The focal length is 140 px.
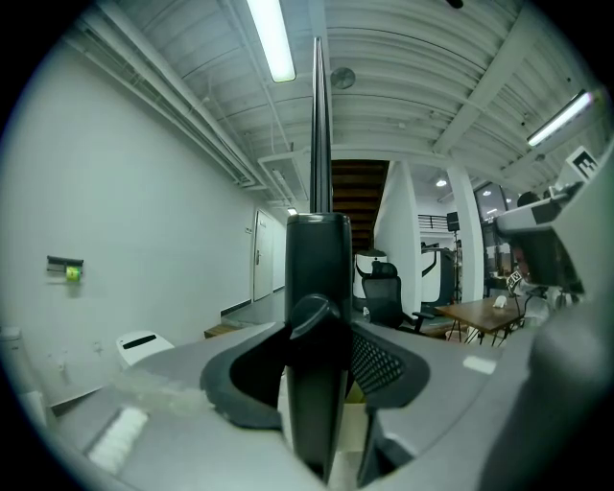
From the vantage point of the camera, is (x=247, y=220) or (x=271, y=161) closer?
(x=271, y=161)

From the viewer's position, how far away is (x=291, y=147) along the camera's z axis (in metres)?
1.788

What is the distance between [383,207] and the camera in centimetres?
252.9

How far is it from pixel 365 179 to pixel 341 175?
1.320 feet

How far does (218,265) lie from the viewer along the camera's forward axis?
196.0 centimetres

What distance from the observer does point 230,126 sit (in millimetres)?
1372

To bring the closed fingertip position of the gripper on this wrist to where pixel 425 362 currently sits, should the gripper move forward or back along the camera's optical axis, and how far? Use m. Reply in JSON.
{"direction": "back", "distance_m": 0.072}

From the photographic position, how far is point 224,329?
1.754 metres

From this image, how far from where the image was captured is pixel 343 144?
1.627 metres

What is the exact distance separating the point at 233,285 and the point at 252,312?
2.005 feet

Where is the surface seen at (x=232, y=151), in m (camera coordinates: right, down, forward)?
(-0.989, -1.227, 1.550)

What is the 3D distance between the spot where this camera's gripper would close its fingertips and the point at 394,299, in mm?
1627

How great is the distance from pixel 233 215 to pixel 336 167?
6.072 feet

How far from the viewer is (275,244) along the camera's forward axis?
12.273ft

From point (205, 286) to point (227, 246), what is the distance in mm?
726

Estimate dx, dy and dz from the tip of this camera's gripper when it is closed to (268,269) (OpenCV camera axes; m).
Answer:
(-1.032, 0.531, 3.401)

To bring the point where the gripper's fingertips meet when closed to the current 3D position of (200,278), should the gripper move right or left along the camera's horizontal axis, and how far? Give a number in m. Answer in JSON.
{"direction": "left", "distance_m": 1.432}

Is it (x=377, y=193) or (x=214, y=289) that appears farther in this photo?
(x=377, y=193)

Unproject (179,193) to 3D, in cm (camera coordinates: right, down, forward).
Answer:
(-147.3, -61.0, 127.2)

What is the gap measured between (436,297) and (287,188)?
304.4cm

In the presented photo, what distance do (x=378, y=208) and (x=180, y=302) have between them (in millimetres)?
3344

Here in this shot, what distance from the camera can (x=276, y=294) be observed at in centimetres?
373.7

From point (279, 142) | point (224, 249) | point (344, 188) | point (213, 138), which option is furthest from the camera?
point (344, 188)

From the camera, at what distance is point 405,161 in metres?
1.728

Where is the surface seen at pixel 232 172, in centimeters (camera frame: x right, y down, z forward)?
(-118.2, -115.4, 194.3)

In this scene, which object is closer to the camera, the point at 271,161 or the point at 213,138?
the point at 213,138

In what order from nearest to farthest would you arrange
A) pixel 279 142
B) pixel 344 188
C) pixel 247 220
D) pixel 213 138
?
pixel 213 138, pixel 279 142, pixel 344 188, pixel 247 220
